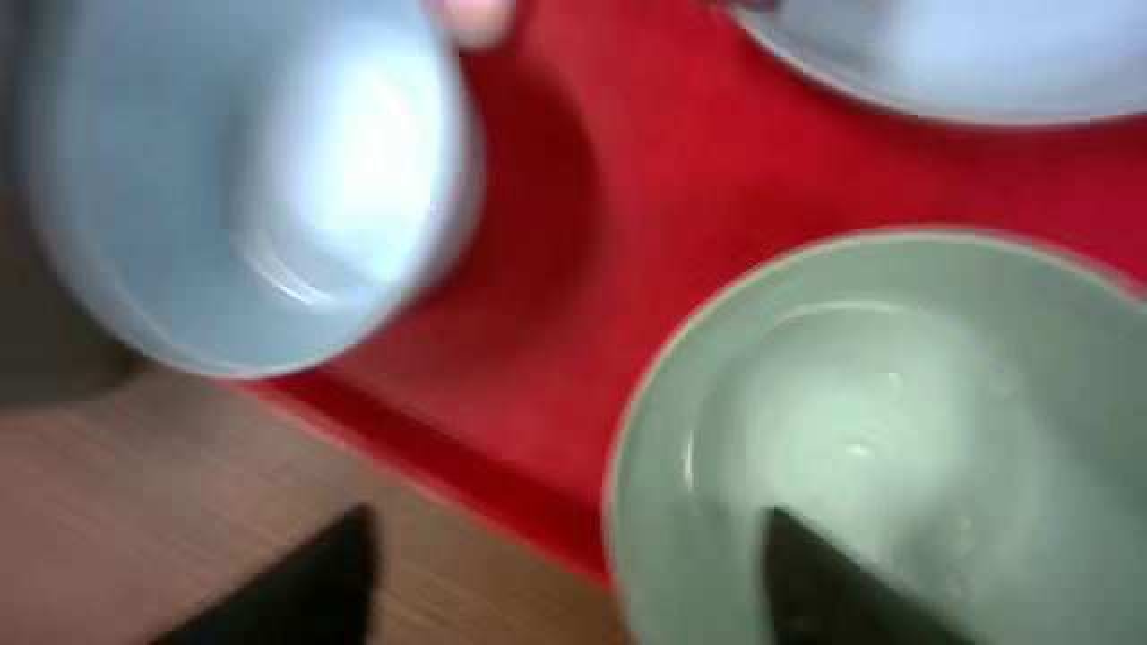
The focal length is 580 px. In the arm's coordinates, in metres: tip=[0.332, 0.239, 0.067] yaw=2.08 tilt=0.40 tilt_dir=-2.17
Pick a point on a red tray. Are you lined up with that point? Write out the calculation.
Red tray: pixel (678, 160)
Spot straight below the gripper: (617, 424)
Offset right in the image ≈ 0.016 m
Offset up in the image ≈ 0.074 m
Image right, in the arm's axes = (cos(yaw), sin(yaw)) = (cos(2.08), sin(2.08)) = (-0.487, 0.873)
Image up, in the arm's axes = (-sin(yaw), cos(yaw)) = (-0.873, -0.487)
Move = offset right * image right + offset up * image up = 0.016 * (-0.487, 0.873) + 0.074 * (-0.873, -0.487) = (-0.072, -0.022) m
Goal = tip + move = (0.332, 0.239) + (-0.072, -0.022) = (0.260, 0.217) m
Length of the move = sqrt((-0.072)^2 + (-0.022)^2) = 0.075 m
Lined up (within 0.02 m)? 0.075 >= 0.02, so no
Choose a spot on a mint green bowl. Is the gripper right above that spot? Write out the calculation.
Mint green bowl: pixel (893, 391)
Spot straight below the gripper: (617, 424)
Offset right in the image ≈ 0.072 m
Offset up in the image ≈ 0.012 m
Image right, in the arm's axes = (cos(yaw), sin(yaw)) = (cos(2.08), sin(2.08)) = (-0.487, 0.873)
Image up, in the arm's axes = (-sin(yaw), cos(yaw)) = (-0.873, -0.487)
Move = offset right * image right + offset up * image up = 0.072 * (-0.487, 0.873) + 0.012 * (-0.873, -0.487) = (-0.046, 0.057) m
Goal = tip + move = (0.332, 0.239) + (-0.046, 0.057) = (0.286, 0.296) m
Length of the move = sqrt((-0.046)^2 + 0.057^2) = 0.073 m
Lined up (within 0.02 m)? 0.073 >= 0.02, so no
